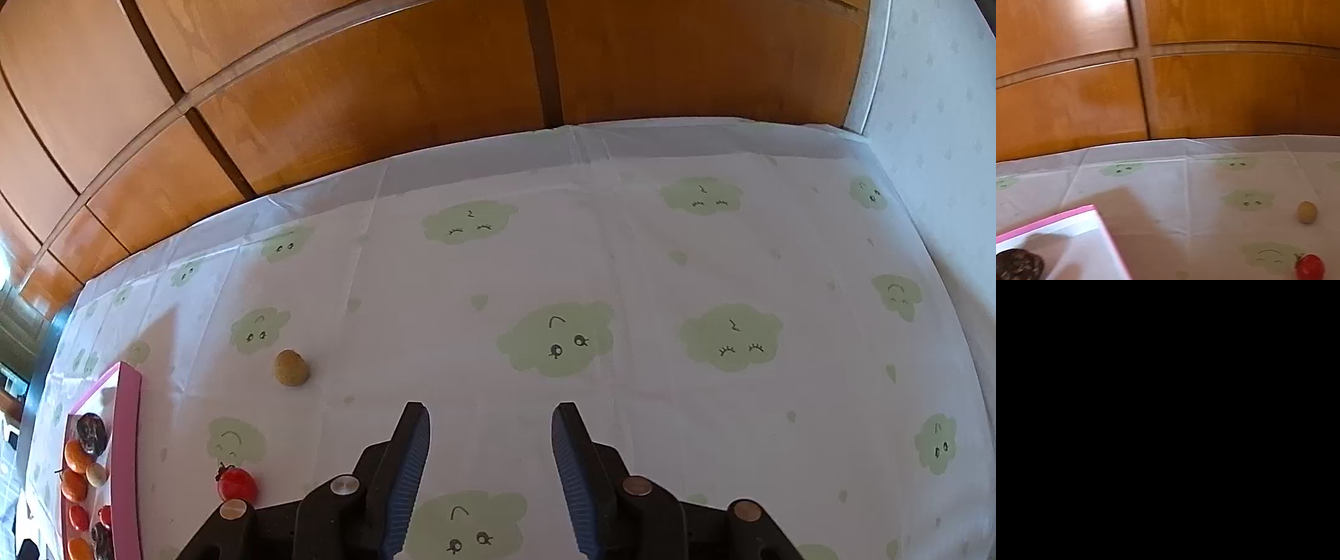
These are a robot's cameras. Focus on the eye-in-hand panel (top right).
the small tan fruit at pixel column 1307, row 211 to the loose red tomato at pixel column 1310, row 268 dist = 9.4cm
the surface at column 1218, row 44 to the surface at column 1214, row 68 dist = 4.3cm
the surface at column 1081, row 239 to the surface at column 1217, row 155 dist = 25.2cm
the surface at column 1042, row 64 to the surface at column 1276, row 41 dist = 40.1cm
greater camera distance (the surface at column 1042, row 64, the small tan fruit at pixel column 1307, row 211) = the surface at column 1042, row 64
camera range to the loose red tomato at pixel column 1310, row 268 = 24.0cm
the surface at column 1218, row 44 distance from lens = 51.6cm
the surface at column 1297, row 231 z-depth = 31.5cm
